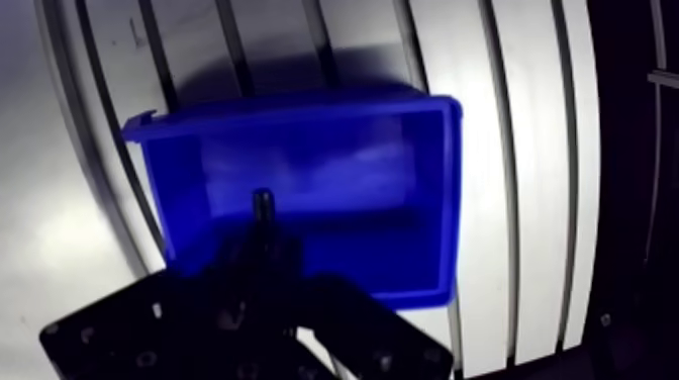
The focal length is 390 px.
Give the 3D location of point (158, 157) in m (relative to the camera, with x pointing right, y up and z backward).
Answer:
(-0.102, 0.025, -0.206)

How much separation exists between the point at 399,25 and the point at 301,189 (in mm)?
117

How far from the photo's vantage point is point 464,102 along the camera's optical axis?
0.22 m

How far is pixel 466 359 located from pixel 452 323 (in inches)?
1.59

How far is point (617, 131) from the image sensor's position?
3.669 feet

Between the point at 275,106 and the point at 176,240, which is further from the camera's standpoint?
the point at 176,240

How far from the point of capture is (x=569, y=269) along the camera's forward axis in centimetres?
26.9

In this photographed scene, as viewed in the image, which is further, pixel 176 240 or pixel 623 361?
pixel 623 361

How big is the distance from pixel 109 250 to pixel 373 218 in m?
0.20

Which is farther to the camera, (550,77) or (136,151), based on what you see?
(136,151)

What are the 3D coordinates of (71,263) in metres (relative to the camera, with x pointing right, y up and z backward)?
(-0.218, -0.052, -0.262)

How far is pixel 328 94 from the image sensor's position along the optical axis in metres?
0.19

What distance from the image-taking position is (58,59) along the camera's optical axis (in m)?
0.21

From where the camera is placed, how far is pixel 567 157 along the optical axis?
0.23 m

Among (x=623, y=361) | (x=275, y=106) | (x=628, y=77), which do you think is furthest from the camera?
(x=628, y=77)

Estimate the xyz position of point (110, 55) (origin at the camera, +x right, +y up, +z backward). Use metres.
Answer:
(-0.148, 0.096, -0.211)

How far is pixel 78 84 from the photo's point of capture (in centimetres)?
21.9

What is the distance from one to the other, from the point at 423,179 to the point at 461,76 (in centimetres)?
6.7

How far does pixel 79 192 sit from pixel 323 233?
18.1cm

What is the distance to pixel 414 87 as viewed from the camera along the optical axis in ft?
0.73

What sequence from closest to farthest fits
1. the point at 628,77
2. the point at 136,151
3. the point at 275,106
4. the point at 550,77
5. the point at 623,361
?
the point at 275,106
the point at 550,77
the point at 136,151
the point at 623,361
the point at 628,77

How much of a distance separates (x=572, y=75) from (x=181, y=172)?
0.26 meters

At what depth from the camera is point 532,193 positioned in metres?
0.24
